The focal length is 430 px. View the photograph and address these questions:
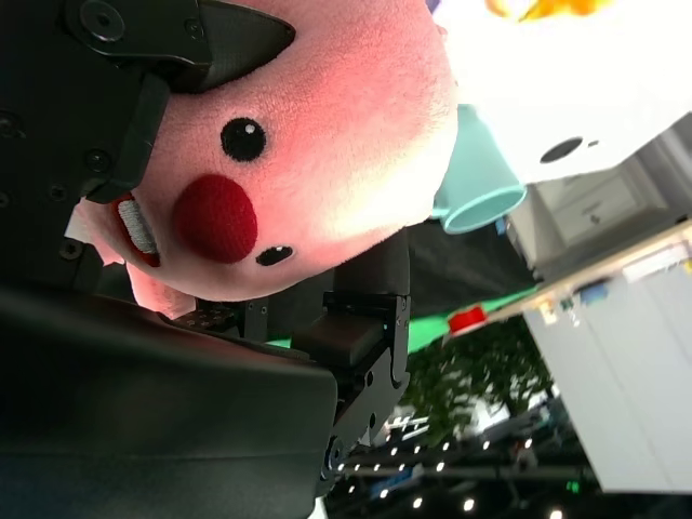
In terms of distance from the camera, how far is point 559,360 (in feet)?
7.510

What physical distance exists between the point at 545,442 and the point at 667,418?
262.4 cm

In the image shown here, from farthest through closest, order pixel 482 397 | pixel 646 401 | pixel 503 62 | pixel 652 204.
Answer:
pixel 482 397 > pixel 646 401 > pixel 652 204 > pixel 503 62

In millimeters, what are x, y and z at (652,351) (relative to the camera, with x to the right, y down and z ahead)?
(1350, 398, 1874)

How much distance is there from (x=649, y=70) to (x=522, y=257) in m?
0.647

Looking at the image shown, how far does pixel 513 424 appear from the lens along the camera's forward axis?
14.340ft

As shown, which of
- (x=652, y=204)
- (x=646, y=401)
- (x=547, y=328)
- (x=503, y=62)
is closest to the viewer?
(x=503, y=62)

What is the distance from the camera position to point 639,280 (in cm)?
187.1

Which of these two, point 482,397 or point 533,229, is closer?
point 533,229

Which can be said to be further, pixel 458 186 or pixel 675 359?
pixel 675 359

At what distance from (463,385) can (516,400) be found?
66.3cm

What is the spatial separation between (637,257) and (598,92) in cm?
160.7

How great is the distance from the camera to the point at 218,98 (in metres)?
0.076

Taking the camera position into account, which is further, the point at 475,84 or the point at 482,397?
the point at 482,397

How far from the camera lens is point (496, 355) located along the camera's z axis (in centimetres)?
456.9

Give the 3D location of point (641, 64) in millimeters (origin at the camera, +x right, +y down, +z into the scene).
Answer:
(300, -203, 431)

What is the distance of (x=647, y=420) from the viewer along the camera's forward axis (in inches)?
76.27

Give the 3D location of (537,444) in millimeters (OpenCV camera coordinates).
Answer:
(1861, 1797, 4164)

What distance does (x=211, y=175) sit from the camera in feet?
0.266

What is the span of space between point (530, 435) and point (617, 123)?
4.511 meters

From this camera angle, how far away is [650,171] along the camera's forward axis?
5.487ft

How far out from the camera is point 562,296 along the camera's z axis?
7.195ft

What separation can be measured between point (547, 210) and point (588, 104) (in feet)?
5.463
